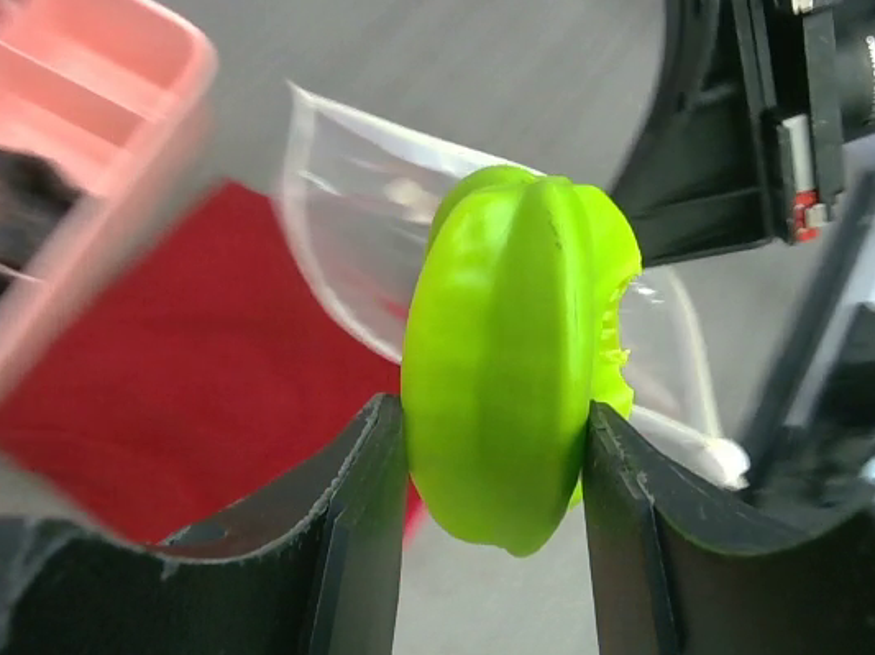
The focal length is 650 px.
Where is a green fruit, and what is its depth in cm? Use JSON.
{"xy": [511, 345], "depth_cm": 13.0}
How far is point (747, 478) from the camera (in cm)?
54.5
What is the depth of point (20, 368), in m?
0.352
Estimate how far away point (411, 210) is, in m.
0.243
